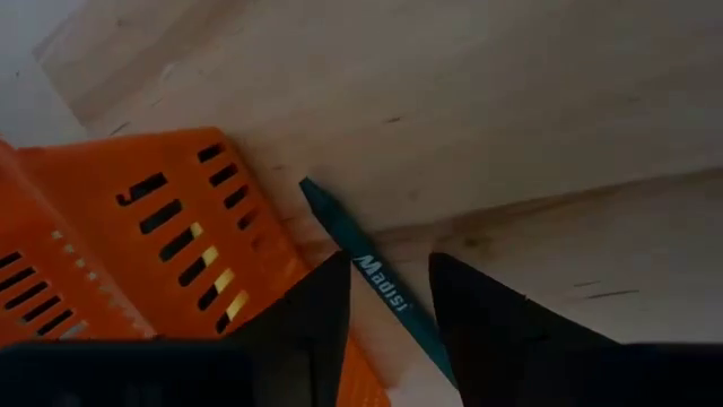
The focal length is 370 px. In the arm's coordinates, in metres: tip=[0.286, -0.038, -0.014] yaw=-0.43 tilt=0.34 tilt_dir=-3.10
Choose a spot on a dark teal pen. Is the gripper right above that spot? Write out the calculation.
Dark teal pen: pixel (339, 221)
Where the gripper would land: (397, 270)
Gap right in the image ≈ -0.017 m
Gap up in the image ≈ 0.015 m
Image right, in the arm's axes = (cos(yaw), sin(yaw)) = (cos(-0.43), sin(-0.43)) = (0.909, -0.417)
Image up, in the arm's axes = (-sin(yaw), cos(yaw)) = (0.417, 0.909)
Move = gap right * image right + gap up * image up = -0.017 * (0.909, -0.417) + 0.015 * (0.417, 0.909) = (-0.009, 0.021) m
Target = tip + move = (0.286, -0.038) + (-0.009, 0.021) = (0.277, -0.017) m
Distance to move = sqrt((-0.009)^2 + 0.021^2) = 0.023 m
Lined up (within 0.02 m)? 0.023 >= 0.02, so no
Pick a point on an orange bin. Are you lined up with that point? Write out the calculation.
Orange bin: pixel (147, 226)
Where the gripper would land: (397, 270)
Gap right in the image ≈ -0.044 m
Gap up in the image ≈ 0.031 m
Image right, in the arm's axes = (cos(yaw), sin(yaw)) = (cos(-0.43), sin(-0.43)) = (0.909, -0.417)
Image up, in the arm's axes = (-sin(yaw), cos(yaw)) = (0.417, 0.909)
Move = gap right * image right + gap up * image up = -0.044 * (0.909, -0.417) + 0.031 * (0.417, 0.909) = (-0.027, 0.047) m
Target = tip + move = (0.286, -0.038) + (-0.027, 0.047) = (0.259, 0.009) m
Distance to move = sqrt((-0.027)^2 + 0.047^2) = 0.054 m
Lined up (within 0.02 m)? 0.054 >= 0.02, so no
